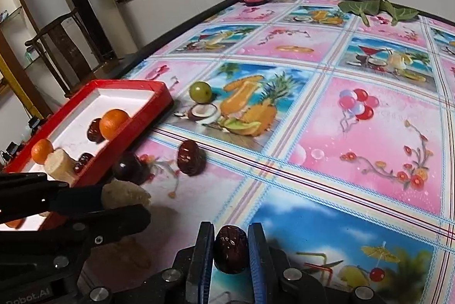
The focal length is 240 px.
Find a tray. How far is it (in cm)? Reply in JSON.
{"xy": [145, 122], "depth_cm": 23.3}
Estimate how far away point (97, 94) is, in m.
0.35
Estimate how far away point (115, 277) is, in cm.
14.6
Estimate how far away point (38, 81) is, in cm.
138.8
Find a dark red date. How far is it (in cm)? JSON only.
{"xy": [231, 249], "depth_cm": 11.5}
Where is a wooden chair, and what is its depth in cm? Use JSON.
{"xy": [62, 45], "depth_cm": 117.9}
